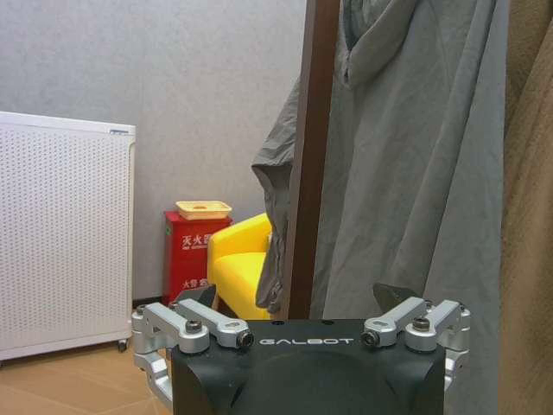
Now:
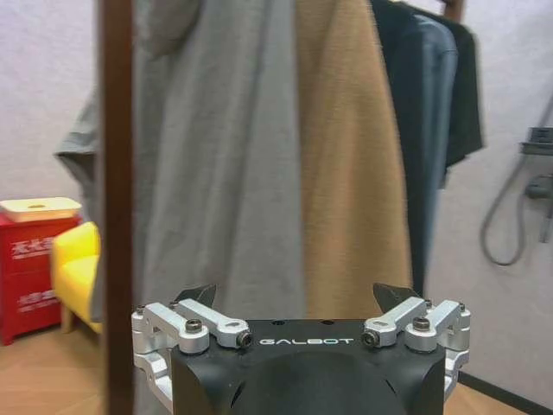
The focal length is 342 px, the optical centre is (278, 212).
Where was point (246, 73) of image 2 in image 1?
[450, 100]
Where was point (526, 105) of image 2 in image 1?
out of view
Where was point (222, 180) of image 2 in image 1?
[419, 195]
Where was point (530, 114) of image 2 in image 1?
out of view
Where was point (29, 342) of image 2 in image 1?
hidden
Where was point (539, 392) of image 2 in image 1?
out of view
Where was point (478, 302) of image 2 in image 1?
out of view
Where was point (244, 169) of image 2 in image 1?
[441, 185]
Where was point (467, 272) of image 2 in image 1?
out of view
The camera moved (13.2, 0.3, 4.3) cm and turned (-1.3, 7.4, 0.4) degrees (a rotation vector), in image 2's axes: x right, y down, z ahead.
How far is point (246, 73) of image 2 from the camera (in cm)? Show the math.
Same point in image 1: (450, 100)
Lens distortion: small
Without the rotation = (450, 100) rotated by (1.3, -7.4, -0.4) degrees = (398, 97)
Parallax in x = 398 − 246 = 152 px
Pixels from centre = 398 − 278 = 120 px
Depth = (focal length × move right − pixels from centre × move ahead) / parallax = (342 × 13.2 − 120 × 4.3) / 152 = (4514.4 − 516) / 152 = 3998.4 / 152 = 26.3 cm
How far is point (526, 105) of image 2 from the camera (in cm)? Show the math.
Same point in image 1: out of view, so can't triangulate
Depth by eye ≈ 136.0 cm
